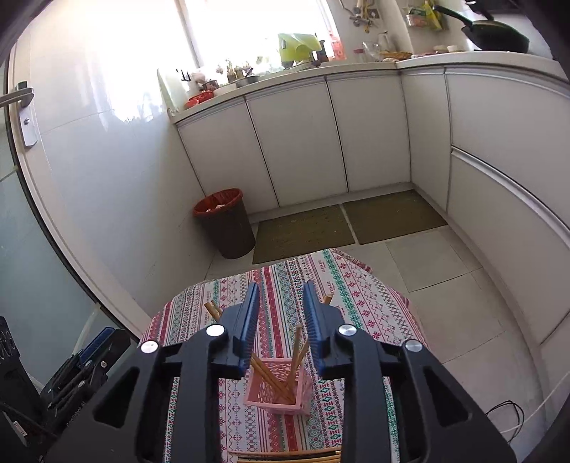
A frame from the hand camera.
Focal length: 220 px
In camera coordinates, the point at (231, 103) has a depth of 91.6 centimeters.
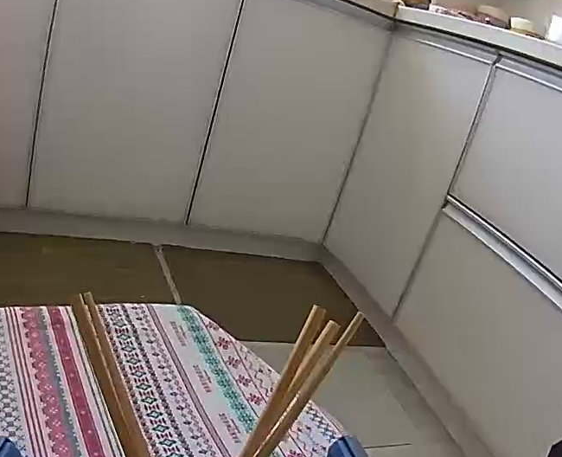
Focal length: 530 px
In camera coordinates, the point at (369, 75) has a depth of 133.9 centimeters.
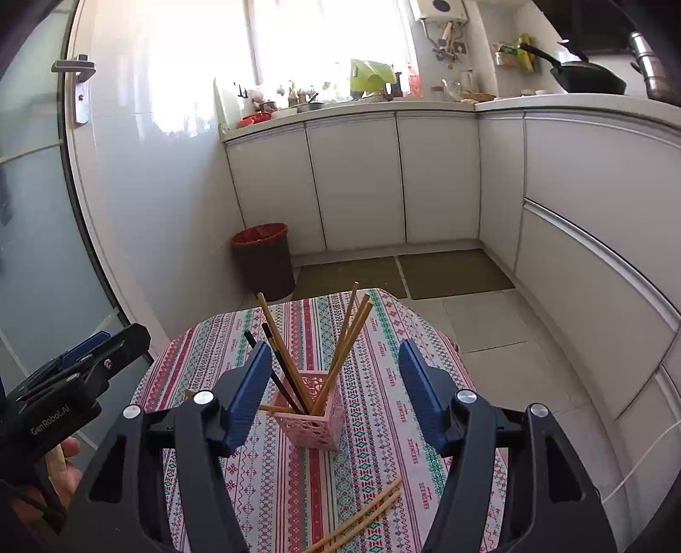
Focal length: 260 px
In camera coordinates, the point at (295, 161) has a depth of 109.9 centimeters.
